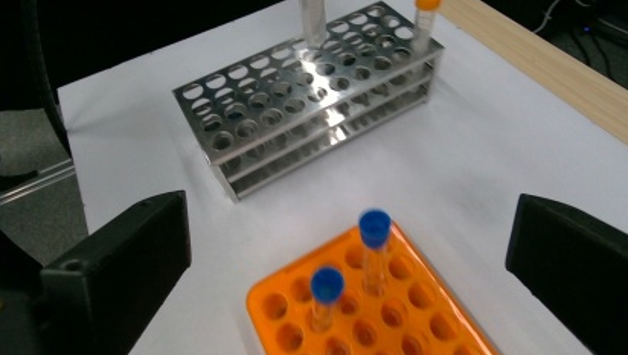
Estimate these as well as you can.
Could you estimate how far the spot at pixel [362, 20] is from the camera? Roughly 394 mm
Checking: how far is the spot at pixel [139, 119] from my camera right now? Roughly 398 mm
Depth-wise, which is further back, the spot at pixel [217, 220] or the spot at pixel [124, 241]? The spot at pixel [217, 220]
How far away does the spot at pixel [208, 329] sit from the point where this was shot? Roughly 269 mm
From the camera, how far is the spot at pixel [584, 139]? Roughly 334 mm
